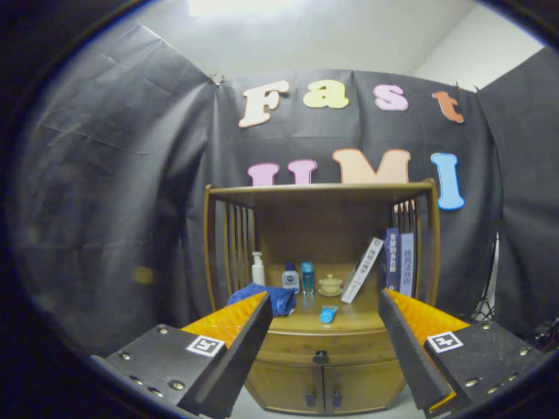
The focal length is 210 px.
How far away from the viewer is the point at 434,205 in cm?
36.4

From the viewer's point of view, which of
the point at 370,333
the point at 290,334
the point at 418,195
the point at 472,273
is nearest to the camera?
the point at 370,333

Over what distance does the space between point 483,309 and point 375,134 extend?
4.485ft

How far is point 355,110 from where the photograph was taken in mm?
880

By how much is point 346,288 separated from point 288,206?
1.277 ft

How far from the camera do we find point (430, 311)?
8.3 cm

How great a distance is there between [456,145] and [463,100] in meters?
0.497

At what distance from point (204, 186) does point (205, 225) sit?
0.518 meters

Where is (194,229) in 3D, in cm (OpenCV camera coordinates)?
(-38.8, 9.5, 87.7)

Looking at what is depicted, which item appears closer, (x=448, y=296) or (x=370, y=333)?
(x=370, y=333)

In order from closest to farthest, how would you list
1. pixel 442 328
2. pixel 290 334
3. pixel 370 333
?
pixel 442 328 < pixel 370 333 < pixel 290 334

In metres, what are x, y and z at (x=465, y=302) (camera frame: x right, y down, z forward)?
(0.908, 0.559, 0.622)

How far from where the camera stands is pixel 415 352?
5.3 cm

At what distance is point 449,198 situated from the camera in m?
0.691

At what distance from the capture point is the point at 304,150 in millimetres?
894

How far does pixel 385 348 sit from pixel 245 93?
1.475m

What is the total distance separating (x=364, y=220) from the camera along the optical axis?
71.8 centimetres

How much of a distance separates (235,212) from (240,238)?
100 mm

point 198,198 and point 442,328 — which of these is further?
point 198,198

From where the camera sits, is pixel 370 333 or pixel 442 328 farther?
pixel 370 333

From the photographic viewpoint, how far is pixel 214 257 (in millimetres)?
500

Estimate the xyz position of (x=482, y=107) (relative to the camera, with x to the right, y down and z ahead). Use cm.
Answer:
(123.1, -81.1, 66.9)

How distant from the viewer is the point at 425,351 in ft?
0.164
